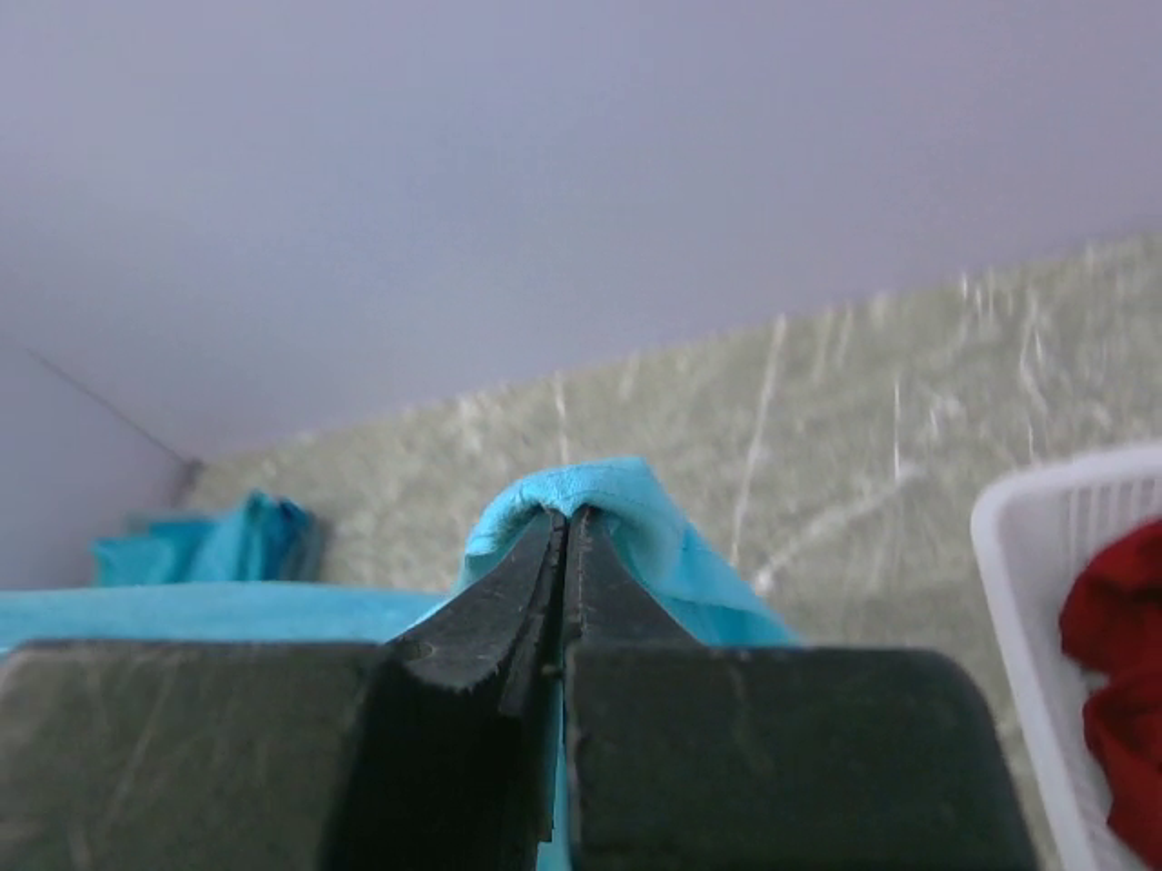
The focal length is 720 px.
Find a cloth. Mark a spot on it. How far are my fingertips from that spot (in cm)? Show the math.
Where the fingertips would meet: pixel (570, 520), depth ≈ 14.9 cm
Cloth: pixel (260, 543), depth ≈ 69.5 cm
Forward = object depth - fingertip depth = 69.5 - 14.9 = 54.6 cm
Right of the fingertips ≈ -32.2 cm
Down from the fingertips ≈ 9.1 cm
Distance = √(forward² + right² + down²) = √(54.6² + (-32.2)² + 9.1²) = 64.0 cm
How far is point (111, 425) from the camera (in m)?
0.907
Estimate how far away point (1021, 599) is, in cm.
38.2
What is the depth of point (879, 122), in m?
0.534
